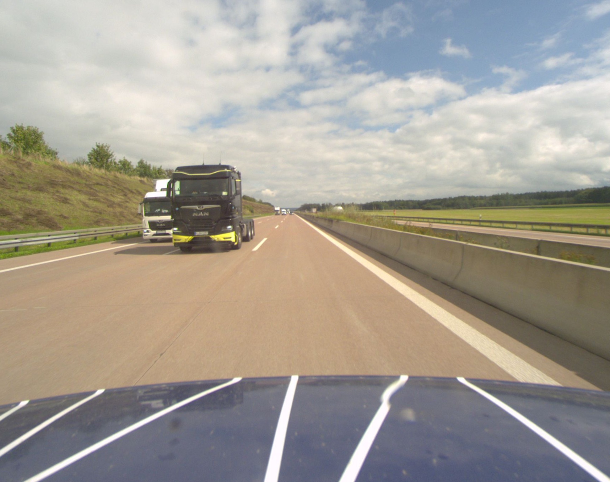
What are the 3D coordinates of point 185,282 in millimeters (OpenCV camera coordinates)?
(-2962, 1001, 7996)

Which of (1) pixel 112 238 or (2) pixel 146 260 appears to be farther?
(1) pixel 112 238

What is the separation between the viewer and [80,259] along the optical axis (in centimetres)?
1290

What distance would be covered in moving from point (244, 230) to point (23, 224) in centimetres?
1605

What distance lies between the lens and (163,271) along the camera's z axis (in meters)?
9.69

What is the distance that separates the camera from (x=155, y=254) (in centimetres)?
1376

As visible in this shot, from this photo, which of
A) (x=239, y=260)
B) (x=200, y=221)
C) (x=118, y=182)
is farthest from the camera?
(x=118, y=182)

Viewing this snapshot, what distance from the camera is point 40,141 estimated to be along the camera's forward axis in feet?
127

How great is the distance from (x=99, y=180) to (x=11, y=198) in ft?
59.6

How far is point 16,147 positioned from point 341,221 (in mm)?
40019

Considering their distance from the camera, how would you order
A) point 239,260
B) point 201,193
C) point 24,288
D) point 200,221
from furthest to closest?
point 201,193
point 200,221
point 239,260
point 24,288

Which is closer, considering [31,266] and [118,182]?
[31,266]

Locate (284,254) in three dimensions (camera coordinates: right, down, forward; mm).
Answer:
(-810, 487, 12372)

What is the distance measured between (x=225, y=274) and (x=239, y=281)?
1.06m

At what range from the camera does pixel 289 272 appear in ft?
29.1

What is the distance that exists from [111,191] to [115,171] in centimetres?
1998

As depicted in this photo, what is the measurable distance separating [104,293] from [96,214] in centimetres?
2732

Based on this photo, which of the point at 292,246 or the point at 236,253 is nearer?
the point at 236,253

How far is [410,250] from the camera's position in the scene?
8.76 meters

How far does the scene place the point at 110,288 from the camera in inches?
299

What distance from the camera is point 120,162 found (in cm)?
5979

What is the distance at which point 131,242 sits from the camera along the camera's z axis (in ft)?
66.8

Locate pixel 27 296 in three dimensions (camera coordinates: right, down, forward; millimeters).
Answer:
(-6211, 1208, 7138)
